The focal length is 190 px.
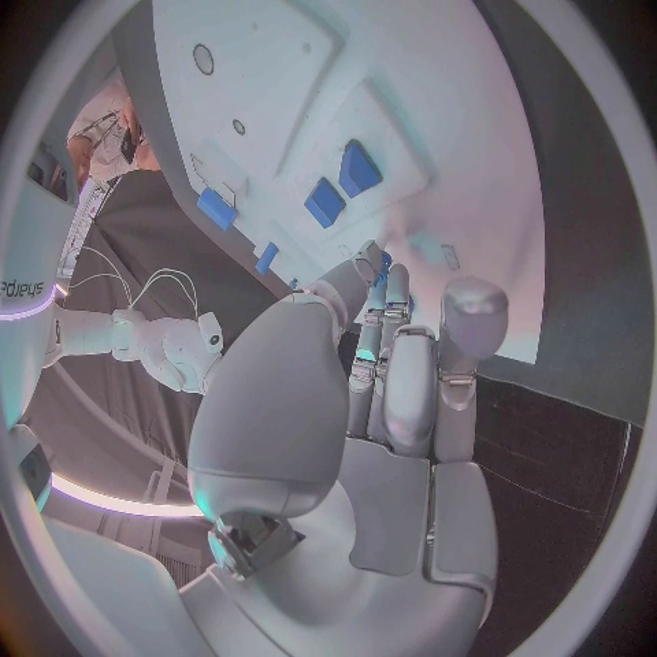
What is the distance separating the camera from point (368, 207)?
10.7 cm

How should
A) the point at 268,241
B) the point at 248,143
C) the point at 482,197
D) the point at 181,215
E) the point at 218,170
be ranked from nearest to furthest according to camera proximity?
the point at 482,197, the point at 248,143, the point at 218,170, the point at 268,241, the point at 181,215

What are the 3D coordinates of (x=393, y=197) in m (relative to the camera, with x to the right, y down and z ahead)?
(0.035, -0.060, 0.092)

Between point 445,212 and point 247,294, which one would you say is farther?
point 247,294

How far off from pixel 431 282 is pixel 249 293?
115.9 centimetres

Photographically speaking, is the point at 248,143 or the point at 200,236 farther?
the point at 200,236

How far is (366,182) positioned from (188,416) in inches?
61.10

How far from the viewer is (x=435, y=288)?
138mm

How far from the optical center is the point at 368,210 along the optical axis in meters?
0.11

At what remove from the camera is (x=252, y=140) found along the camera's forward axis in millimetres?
107

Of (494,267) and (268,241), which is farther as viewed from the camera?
(268,241)

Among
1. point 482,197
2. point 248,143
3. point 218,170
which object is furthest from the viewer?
point 218,170

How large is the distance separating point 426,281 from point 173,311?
4.390ft

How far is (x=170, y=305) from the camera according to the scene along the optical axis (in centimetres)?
92.0

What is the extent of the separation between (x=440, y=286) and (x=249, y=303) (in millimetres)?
1165

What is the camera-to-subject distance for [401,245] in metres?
0.13

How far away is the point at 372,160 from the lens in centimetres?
8.1

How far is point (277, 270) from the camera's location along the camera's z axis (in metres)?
0.33

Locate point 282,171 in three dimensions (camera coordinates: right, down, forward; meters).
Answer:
(-0.039, -0.102, 0.127)

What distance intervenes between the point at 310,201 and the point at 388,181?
5.0cm

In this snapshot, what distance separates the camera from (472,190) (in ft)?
0.21

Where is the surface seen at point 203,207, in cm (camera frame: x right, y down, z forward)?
(-19.5, -15.0, 22.1)

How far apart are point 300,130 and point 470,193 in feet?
0.32
